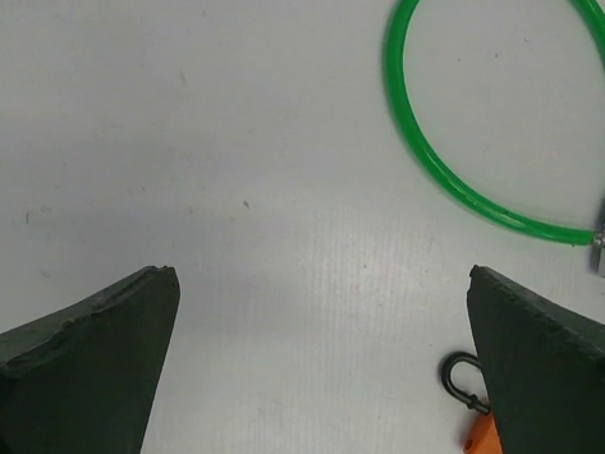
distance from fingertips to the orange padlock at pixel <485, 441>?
About 9.8in.
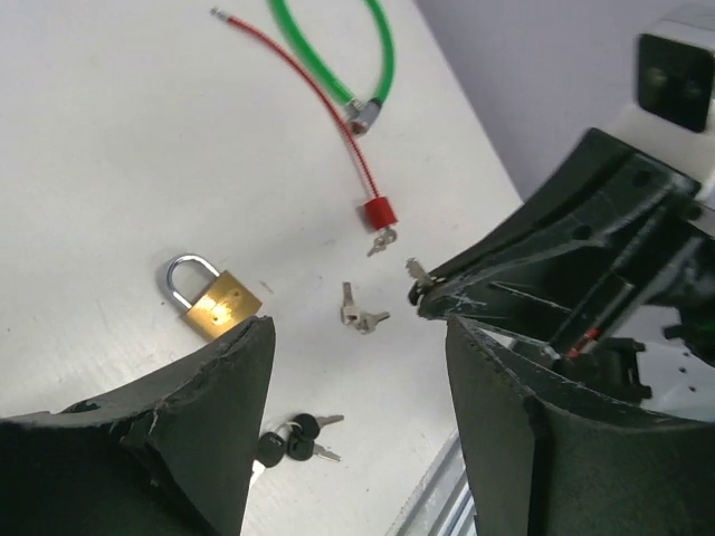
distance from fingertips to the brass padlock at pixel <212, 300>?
About 7.7in.
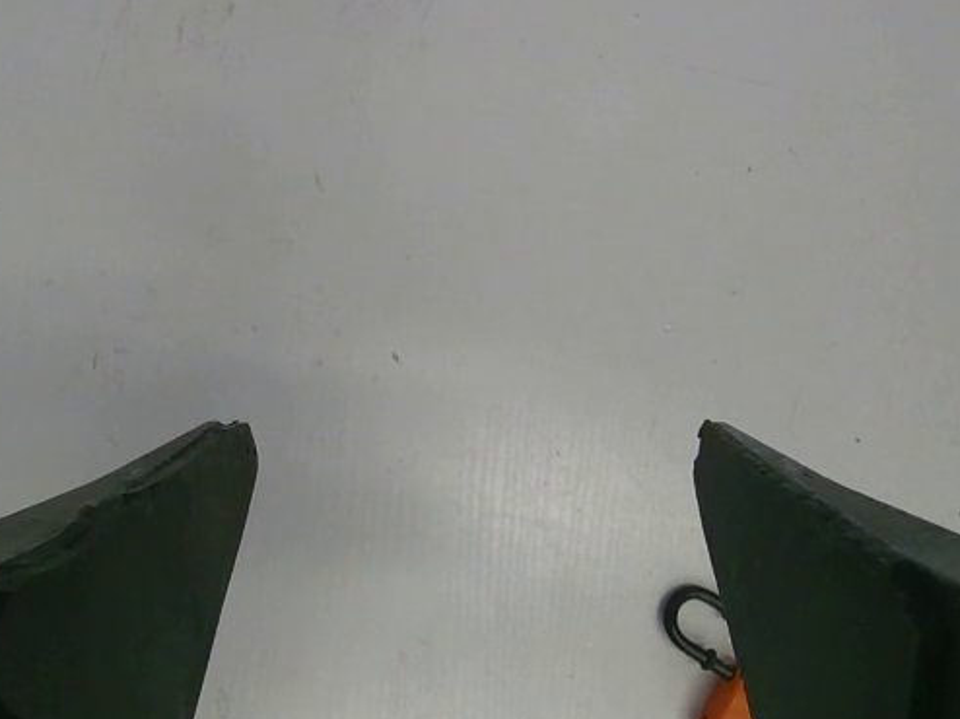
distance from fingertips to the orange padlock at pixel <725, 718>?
About 10.6in.
